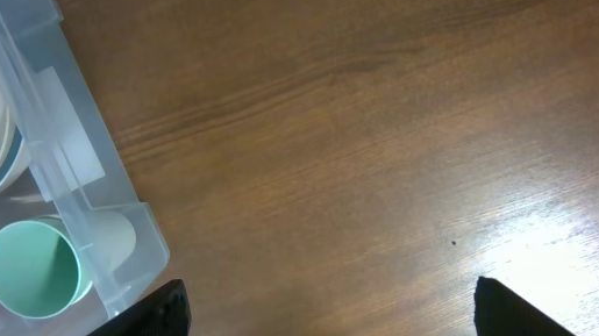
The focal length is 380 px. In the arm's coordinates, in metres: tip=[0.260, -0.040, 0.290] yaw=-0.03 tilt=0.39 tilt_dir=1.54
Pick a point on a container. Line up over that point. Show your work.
Container: pixel (77, 158)
Going straight down, the gripper lands at: (324, 184)
Offset right in the image ≈ -0.257 m
Offset up in the image ≈ 0.026 m
Image right, in the arm's axes = (cos(yaw), sin(yaw)) = (cos(-0.03), sin(-0.03)) = (1.000, -0.030)
Image up, in the arm's axes = (-sin(yaw), cos(yaw)) = (0.030, 1.000)
Move = offset right · image right + offset up · image up = -0.257 · (1.000, -0.030) + 0.026 · (0.030, 1.000) = (-0.256, 0.034) m
Goal = tip + move = (0.260, -0.040) + (-0.256, 0.034) = (0.004, -0.006) m
Distance to move = √((-0.256)² + 0.034²) = 0.258 m
Lined up before the move (within 0.02 m)? 0.258 ≥ 0.02, so no
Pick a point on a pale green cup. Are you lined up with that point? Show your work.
Pale green cup: pixel (38, 280)
Going straight down, the gripper lands at: (324, 184)
Offset right in the image ≈ -0.231 m
Offset up in the image ≈ -0.070 m
Image right, in the arm's axes = (cos(yaw), sin(yaw)) = (cos(-0.03), sin(-0.03)) = (1.000, -0.030)
Image up, in the arm's axes = (-sin(yaw), cos(yaw)) = (0.030, 1.000)
Move = offset right · image right + offset up · image up = -0.231 · (1.000, -0.030) + (-0.070) · (0.030, 1.000) = (-0.233, -0.063) m
Goal = tip + move = (0.260, -0.040) + (-0.233, -0.063) = (0.027, -0.103) m
Distance to move = √((-0.233)² + (-0.063)²) = 0.241 m
Lined up (within 0.02 m)? 0.241 ≥ 0.02, so no
